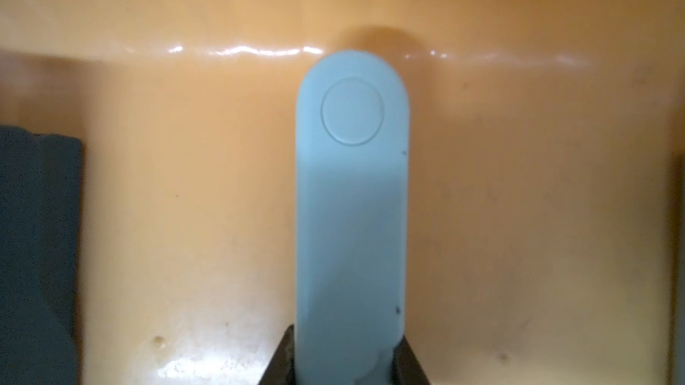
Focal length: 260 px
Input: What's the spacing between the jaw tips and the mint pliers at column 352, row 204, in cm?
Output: 5.5
